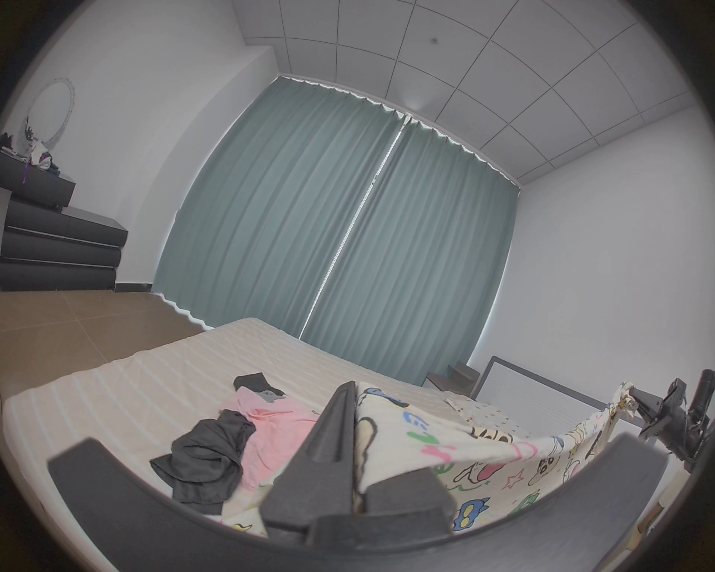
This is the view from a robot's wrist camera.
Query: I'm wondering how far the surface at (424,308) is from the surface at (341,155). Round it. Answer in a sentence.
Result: That's roughly 1.6 meters.
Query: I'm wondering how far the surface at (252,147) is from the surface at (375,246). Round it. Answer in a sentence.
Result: That's roughly 1.6 meters.
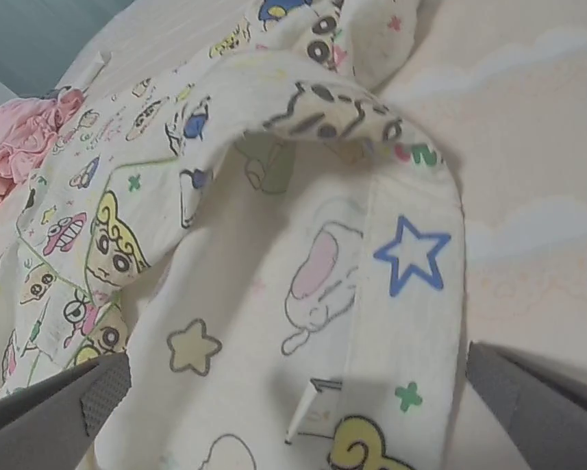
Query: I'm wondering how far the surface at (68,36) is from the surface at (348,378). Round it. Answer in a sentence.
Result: That's roughly 2.3 meters.
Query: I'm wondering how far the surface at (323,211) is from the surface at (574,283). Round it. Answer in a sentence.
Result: That's roughly 0.1 meters.
